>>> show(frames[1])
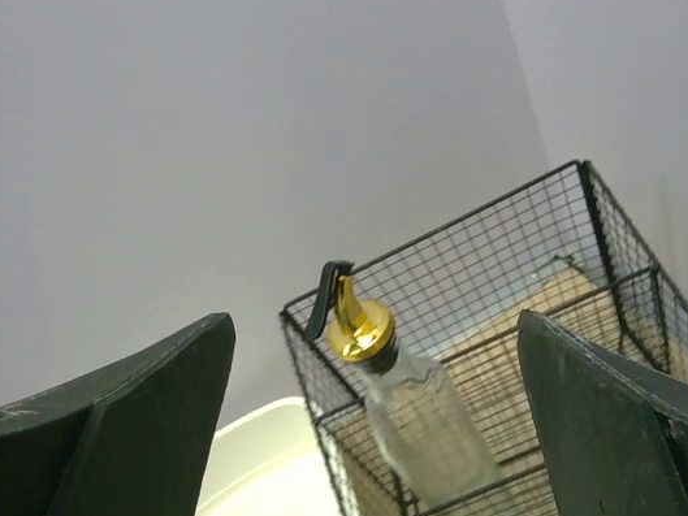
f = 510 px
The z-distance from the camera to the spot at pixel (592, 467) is 94 millimeters.
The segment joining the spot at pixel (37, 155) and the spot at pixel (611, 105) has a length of 477 millimeters.
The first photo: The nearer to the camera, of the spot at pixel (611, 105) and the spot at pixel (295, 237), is the spot at pixel (611, 105).
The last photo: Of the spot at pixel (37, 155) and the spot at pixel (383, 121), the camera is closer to the spot at pixel (37, 155).
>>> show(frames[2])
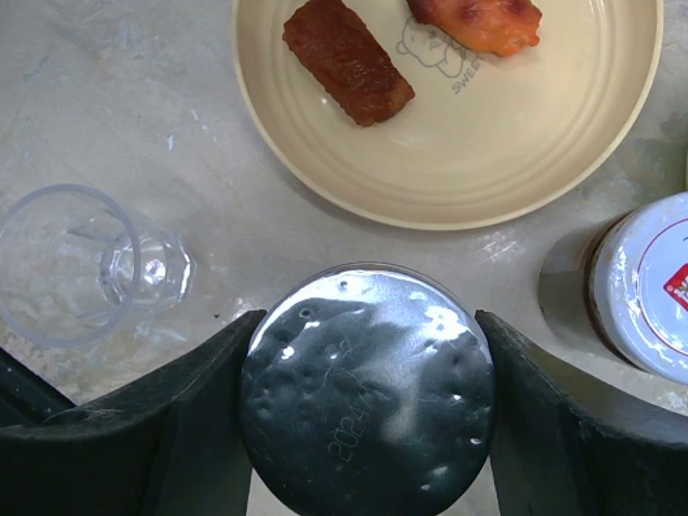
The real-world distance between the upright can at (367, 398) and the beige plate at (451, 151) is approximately 176 millimeters.
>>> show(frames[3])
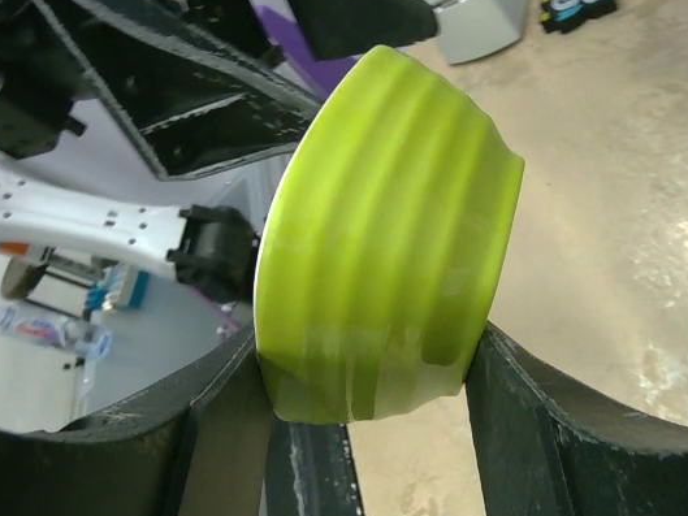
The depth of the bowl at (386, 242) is 104 millimeters.
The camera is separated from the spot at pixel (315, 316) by 106 millimeters.
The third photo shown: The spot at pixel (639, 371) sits 329 millimeters from the camera.
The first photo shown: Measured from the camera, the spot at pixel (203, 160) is 468 millimeters away.
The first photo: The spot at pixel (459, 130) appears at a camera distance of 522 millimeters.
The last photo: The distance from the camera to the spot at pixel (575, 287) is 381 millimeters.
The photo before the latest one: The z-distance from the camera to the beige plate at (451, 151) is 251 millimeters.
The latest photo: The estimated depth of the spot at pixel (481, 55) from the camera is 542 millimeters.
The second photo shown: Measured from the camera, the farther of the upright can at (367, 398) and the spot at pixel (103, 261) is the spot at pixel (103, 261).
